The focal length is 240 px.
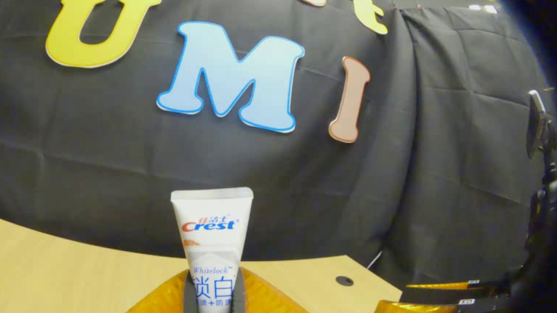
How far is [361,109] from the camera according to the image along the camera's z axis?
2.765 ft

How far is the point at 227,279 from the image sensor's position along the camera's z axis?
0.10 metres

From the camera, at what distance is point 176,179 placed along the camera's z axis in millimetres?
602

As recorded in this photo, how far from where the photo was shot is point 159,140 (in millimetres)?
578

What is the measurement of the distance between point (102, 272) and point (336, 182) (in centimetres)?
76.4

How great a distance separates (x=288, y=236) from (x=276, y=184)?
217 millimetres

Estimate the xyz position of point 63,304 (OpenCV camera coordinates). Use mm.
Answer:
(-317, 282, 175)

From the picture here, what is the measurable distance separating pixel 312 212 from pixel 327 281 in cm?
28.5

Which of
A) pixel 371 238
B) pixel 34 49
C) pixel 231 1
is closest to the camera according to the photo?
pixel 34 49

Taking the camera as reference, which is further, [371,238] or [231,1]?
[371,238]

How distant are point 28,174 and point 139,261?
0.46 metres

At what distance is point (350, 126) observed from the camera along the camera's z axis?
81.4 cm

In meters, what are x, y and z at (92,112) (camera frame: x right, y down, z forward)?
(-0.502, -0.148, 0.484)

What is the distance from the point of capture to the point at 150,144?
56.6 cm

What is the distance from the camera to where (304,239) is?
793 mm

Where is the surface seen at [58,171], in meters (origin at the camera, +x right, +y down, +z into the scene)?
(-0.599, 0.043, 0.432)

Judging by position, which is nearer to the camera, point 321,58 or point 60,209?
point 60,209

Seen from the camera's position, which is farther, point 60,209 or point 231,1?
point 231,1

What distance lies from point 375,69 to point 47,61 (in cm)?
120.4

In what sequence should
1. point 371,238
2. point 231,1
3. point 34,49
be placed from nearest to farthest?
point 34,49
point 231,1
point 371,238

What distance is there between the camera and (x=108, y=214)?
511mm

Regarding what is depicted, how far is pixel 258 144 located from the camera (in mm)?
692

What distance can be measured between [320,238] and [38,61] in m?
1.21
